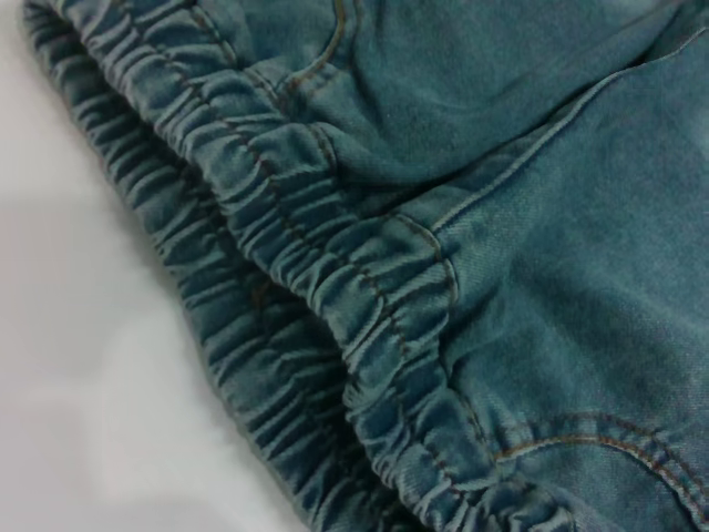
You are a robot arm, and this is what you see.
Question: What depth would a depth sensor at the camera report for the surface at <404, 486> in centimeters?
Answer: 19 cm

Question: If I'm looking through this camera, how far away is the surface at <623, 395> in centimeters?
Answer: 24 cm

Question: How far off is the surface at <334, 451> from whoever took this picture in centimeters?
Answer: 19 cm

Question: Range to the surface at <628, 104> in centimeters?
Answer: 29 cm

